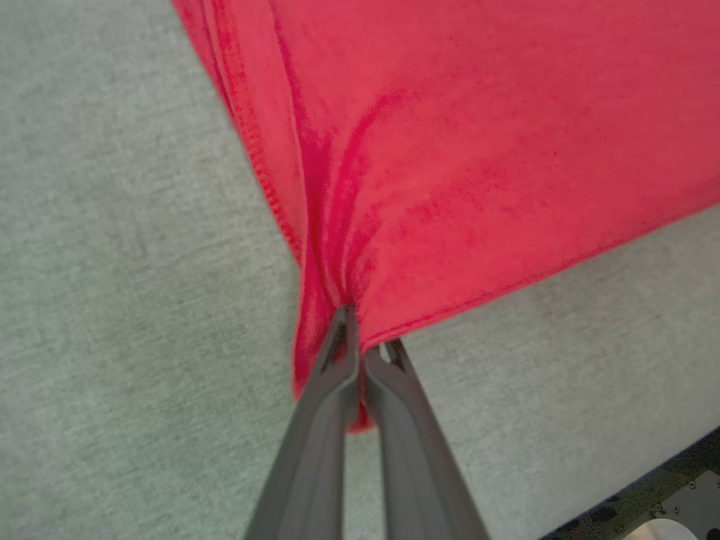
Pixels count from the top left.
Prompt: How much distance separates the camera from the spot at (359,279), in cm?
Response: 10.2 cm.

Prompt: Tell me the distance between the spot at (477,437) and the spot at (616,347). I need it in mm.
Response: 58 mm.

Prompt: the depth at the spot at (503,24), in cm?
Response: 11.7 cm.

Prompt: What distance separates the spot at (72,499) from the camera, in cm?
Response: 9.1 cm.

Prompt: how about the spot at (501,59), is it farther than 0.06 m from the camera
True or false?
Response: True.

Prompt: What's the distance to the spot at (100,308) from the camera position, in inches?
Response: 3.6 in.

